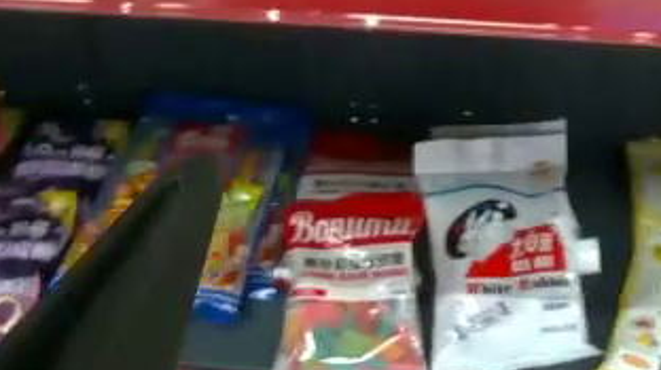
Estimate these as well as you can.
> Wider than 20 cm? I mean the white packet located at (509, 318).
no
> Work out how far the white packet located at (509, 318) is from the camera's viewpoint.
576 mm
